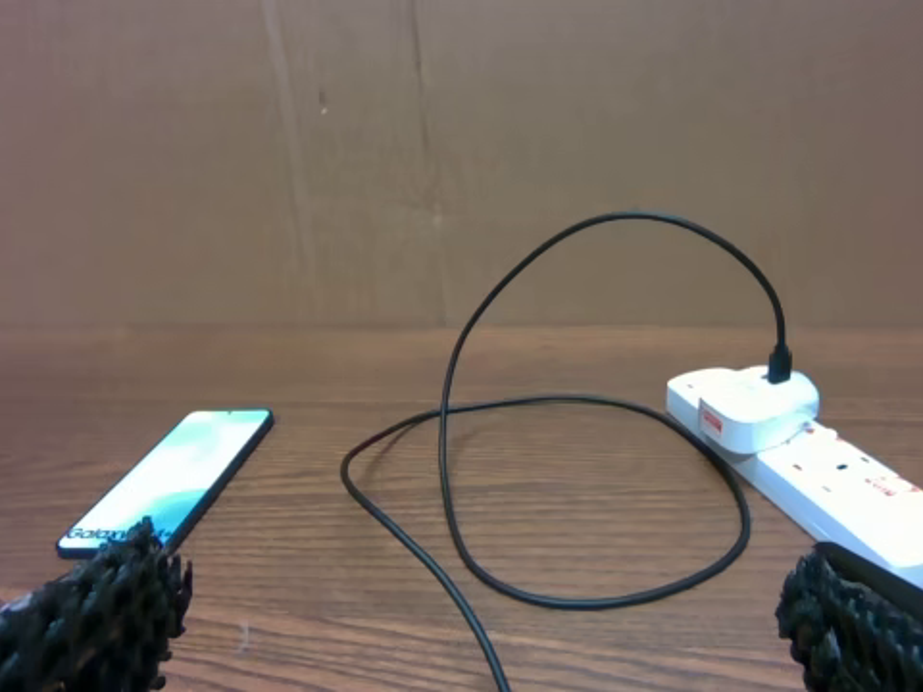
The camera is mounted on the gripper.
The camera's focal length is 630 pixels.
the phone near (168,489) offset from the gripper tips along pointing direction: 266 mm
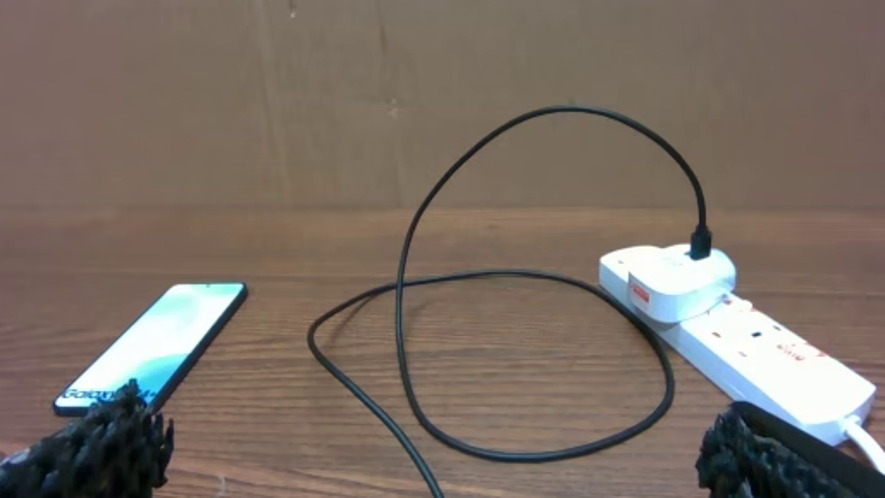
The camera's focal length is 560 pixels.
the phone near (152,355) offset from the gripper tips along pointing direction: 264 mm
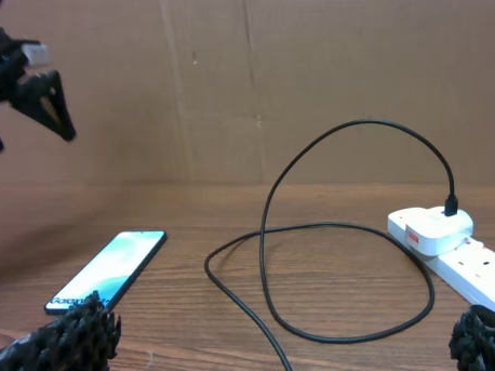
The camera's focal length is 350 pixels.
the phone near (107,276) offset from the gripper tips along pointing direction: 265 mm
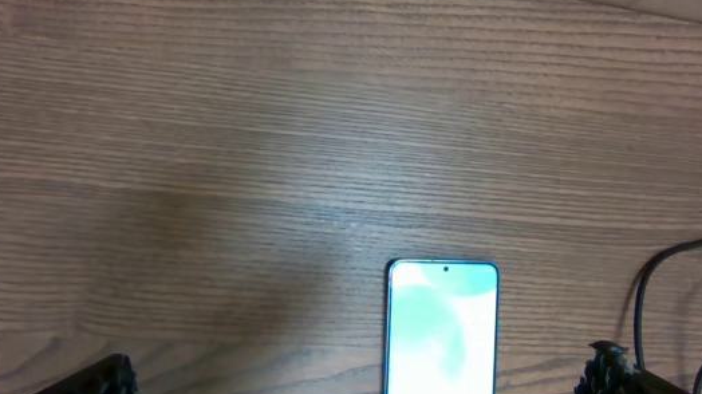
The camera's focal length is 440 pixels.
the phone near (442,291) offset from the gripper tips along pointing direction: 162 mm
